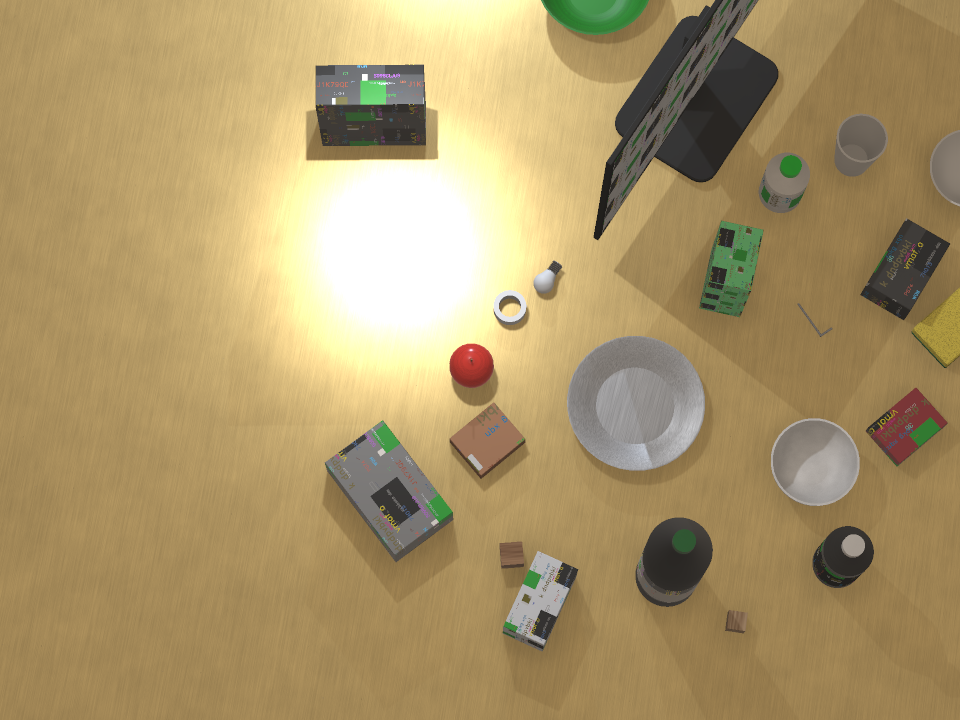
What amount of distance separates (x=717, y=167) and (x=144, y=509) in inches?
38.11

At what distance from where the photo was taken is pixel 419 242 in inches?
145.00

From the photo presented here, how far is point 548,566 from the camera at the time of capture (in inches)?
137.61

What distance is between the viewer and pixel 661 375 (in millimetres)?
3633

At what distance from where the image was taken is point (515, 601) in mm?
3484

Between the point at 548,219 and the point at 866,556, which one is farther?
the point at 548,219

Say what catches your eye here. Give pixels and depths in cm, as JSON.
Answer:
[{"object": "plate", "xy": [636, 403], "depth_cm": 362.5}]

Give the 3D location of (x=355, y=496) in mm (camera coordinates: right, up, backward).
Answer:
(-174, -191, -3530)

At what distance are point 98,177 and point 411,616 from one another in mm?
794

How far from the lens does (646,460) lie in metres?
3.592

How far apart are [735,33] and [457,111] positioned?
423 millimetres

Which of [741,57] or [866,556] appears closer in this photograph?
[866,556]

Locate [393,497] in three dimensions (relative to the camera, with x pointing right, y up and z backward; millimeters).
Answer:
(-121, -192, -3529)

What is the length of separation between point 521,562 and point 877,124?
0.810 metres

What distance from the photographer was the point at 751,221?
12.113 ft

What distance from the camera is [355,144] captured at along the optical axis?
3.710 m

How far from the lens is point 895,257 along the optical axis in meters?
3.616
